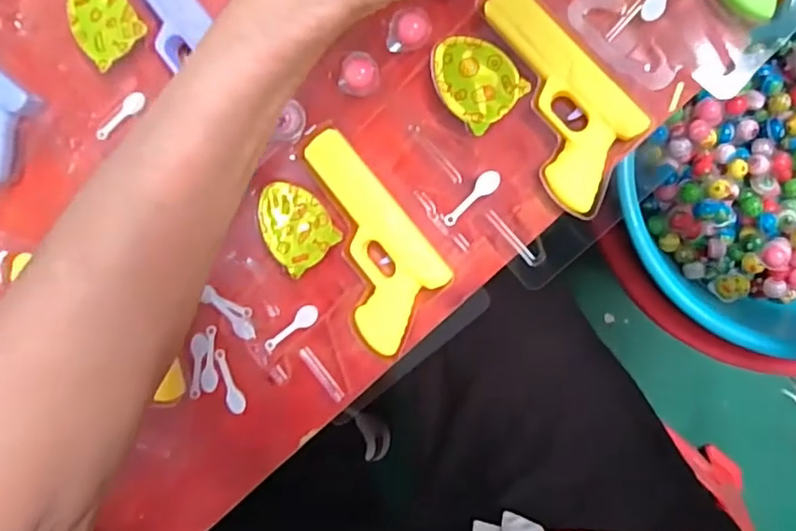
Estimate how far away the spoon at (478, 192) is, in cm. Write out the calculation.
Opposite edges: (445, 224), (498, 172)
Real span parallel to the image plane ≈ 4.1 cm
Apparent span = √((498 - 445)² + (224 - 172)²) = 74 px
Focal length ≈ 590 px
Depth = focal length × real span / apparent span = 590 × 4.1 / 74 = 32.7 cm
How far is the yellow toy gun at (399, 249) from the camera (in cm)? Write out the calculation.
Opposite edges: (312, 138), (435, 290)
Real span parallel to the image plane ≈ 10.7 cm
Apparent span = √((435 - 312)² + (290 - 138)²) = 196 px
Depth = focal length × real span / apparent span = 590 × 10.7 / 196 = 32.2 cm
